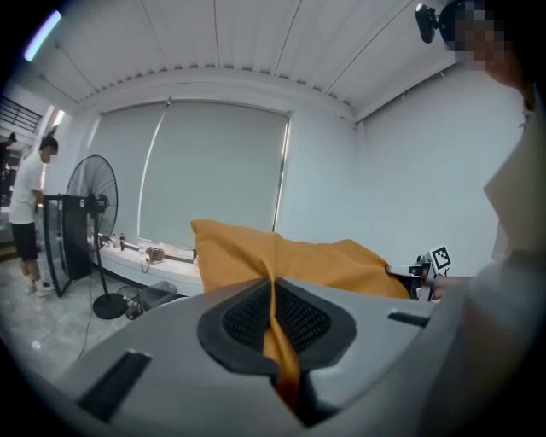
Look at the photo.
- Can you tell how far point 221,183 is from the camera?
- About 4.7 ft
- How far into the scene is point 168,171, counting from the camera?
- About 4.2 ft
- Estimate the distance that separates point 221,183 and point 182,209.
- About 1.8 ft
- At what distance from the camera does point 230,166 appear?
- About 4.7 ft
